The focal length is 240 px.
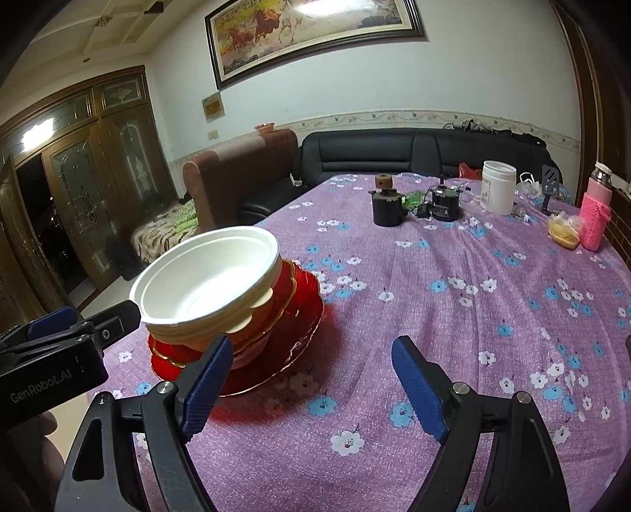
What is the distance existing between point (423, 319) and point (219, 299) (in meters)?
0.218

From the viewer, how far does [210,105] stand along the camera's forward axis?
1.910 metres

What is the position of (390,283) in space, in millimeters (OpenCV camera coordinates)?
(100, 15, 298)

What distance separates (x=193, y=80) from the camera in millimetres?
1766

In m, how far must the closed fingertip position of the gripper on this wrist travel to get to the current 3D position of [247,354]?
0.070

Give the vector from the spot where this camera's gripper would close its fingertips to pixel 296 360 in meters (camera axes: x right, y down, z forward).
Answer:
(-0.016, 0.051, 0.098)

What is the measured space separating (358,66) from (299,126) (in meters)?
0.710

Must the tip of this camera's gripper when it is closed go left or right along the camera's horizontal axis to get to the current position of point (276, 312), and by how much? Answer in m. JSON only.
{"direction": "left", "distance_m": 0.028}

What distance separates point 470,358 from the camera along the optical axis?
188mm

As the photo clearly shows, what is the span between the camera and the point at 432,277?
28.9cm

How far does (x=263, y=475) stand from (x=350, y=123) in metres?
1.905

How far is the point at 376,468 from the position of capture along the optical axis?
0.130m

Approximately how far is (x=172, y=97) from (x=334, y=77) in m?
2.101

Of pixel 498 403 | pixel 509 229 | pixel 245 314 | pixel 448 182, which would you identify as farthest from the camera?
pixel 448 182

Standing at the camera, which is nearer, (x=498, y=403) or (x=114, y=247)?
(x=498, y=403)

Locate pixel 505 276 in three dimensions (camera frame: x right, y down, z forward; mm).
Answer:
(252, 6, 240)

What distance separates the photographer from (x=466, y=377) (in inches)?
6.78

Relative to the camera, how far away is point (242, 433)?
0.168m

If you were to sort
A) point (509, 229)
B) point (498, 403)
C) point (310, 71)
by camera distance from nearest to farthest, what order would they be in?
1. point (498, 403)
2. point (509, 229)
3. point (310, 71)

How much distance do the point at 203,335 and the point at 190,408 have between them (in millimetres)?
89

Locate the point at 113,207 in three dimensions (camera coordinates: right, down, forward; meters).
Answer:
(-2.362, -0.765, 2.091)

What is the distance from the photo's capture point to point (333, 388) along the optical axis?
0.651 ft

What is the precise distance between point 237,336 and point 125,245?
282.7cm

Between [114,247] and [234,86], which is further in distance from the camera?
[114,247]

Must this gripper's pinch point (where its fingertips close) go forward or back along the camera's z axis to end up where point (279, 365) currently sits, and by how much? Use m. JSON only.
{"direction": "forward", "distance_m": 0.047}

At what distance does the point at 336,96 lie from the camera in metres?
1.434
